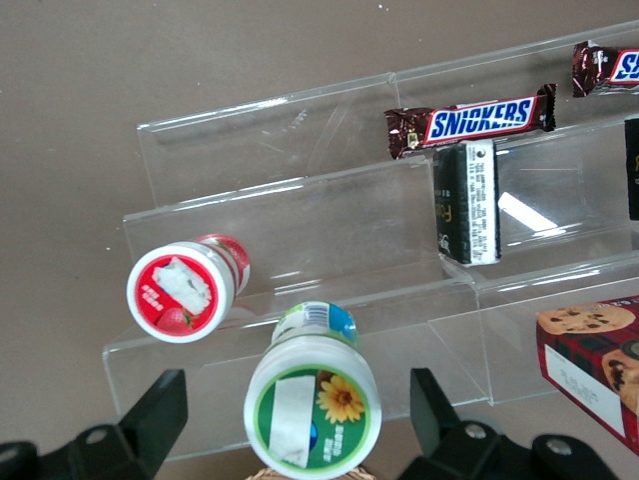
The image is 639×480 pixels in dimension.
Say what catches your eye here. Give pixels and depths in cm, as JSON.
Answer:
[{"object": "green gum", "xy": [313, 408], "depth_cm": 14.8}]

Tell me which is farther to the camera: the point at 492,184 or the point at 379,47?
the point at 379,47

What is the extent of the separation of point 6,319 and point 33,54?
0.26m

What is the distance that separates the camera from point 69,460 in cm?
8.9

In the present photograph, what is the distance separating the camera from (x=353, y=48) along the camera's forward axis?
0.36m

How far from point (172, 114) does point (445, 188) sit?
0.27m

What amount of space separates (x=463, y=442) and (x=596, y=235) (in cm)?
32.3

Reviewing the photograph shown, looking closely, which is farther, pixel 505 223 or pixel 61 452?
pixel 505 223

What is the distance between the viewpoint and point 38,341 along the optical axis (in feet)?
1.27

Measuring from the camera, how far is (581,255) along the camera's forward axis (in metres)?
0.33

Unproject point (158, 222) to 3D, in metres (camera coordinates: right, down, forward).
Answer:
(-0.161, -0.018, 0.373)

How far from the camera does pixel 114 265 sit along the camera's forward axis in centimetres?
38.0

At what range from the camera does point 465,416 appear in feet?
1.30

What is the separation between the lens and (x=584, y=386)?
18.6 centimetres

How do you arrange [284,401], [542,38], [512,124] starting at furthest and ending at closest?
[542,38], [512,124], [284,401]

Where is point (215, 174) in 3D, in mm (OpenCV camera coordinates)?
(-105, -64, 370)

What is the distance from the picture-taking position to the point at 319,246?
37.6 centimetres

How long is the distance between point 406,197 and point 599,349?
21.7cm
